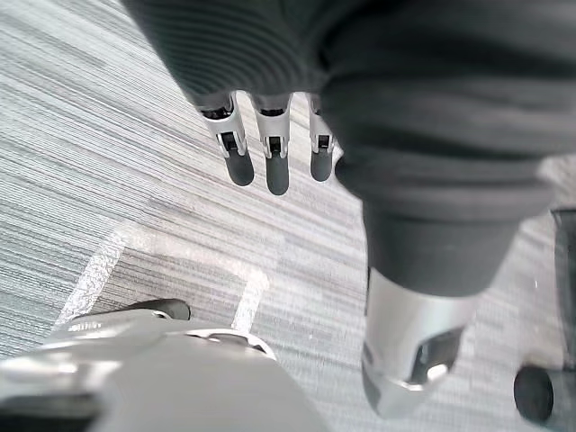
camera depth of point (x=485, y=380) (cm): 76.0
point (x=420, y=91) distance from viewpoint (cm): 4.9
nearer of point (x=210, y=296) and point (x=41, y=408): point (x=41, y=408)
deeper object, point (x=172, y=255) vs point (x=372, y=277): point (x=172, y=255)
